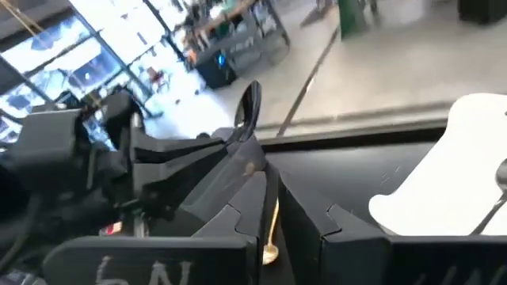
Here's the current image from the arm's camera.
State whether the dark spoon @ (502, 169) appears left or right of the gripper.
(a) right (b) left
a
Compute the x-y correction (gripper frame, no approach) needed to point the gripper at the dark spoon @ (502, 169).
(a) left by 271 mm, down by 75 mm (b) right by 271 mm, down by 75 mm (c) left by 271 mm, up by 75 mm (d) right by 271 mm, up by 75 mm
b
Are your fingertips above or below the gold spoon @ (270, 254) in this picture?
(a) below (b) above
b
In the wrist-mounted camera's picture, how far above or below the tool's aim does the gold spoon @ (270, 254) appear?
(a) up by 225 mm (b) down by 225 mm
b
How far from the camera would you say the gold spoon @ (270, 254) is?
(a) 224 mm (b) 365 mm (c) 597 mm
b
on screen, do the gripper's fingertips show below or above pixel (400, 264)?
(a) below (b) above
b
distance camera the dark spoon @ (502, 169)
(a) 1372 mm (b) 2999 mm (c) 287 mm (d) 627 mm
c
